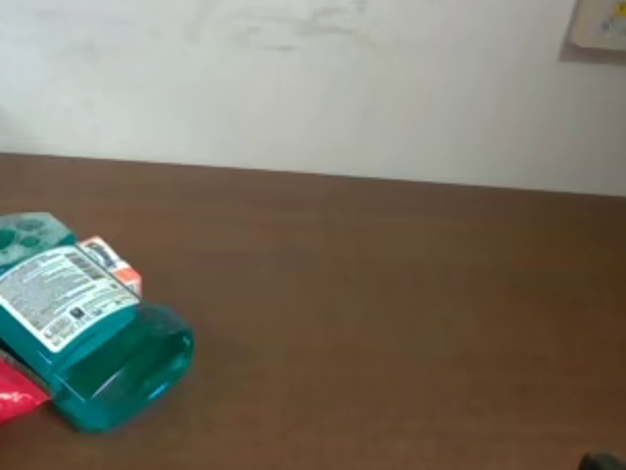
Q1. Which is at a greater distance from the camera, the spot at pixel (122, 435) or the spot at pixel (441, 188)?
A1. spot at pixel (441, 188)

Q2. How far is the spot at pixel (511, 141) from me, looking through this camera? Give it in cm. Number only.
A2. 68.3

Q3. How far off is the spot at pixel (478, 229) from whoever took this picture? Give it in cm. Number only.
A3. 59.9

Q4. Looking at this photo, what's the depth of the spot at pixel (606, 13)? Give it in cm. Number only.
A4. 63.6

